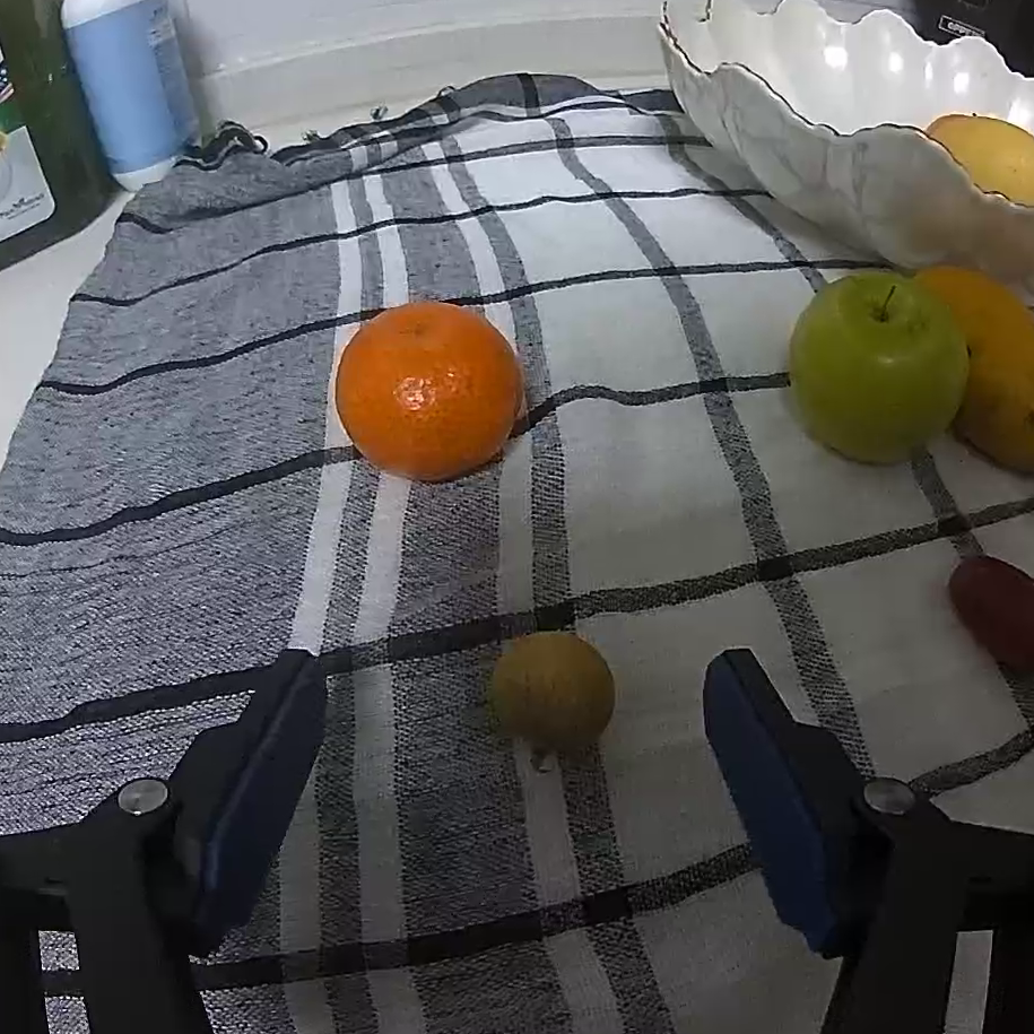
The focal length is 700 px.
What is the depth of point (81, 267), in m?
0.285
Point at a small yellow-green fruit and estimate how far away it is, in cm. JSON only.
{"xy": [554, 692], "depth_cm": 11.7}
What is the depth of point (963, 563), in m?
0.137
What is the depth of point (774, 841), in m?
0.076
